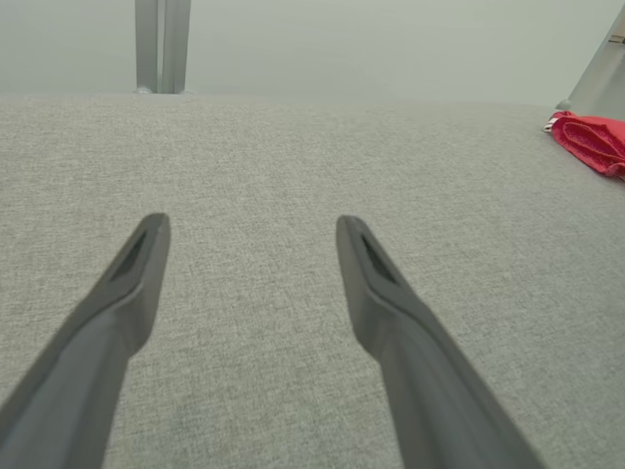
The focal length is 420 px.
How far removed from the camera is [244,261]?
20.5cm

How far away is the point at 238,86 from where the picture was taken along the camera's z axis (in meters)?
0.68

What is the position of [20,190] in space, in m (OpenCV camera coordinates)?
(-0.157, -0.023, 0.200)

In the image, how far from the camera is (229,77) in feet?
2.21

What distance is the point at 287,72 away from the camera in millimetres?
713

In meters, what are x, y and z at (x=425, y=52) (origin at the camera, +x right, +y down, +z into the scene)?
(0.213, -0.347, 0.809)

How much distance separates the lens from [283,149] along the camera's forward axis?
0.30 meters

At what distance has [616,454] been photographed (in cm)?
19.2

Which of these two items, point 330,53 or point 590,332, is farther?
point 330,53

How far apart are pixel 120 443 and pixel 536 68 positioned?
108.5cm

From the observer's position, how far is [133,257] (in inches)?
3.38

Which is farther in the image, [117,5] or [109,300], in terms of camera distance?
[117,5]

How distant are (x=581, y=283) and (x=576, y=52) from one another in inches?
36.95

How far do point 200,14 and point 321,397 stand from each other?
0.60m

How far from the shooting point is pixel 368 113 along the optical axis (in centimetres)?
40.8

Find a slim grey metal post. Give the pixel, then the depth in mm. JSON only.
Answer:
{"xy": [178, 10], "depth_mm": 568}

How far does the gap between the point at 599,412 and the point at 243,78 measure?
637 millimetres
